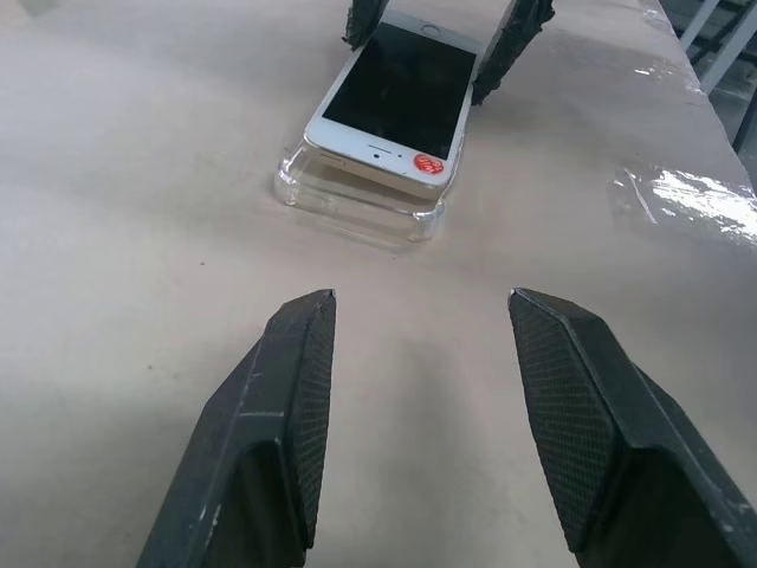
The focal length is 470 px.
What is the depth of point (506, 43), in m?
0.191
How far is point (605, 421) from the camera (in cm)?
6.1
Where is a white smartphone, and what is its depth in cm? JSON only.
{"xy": [387, 124], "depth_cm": 17.3}
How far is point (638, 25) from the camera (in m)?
0.339
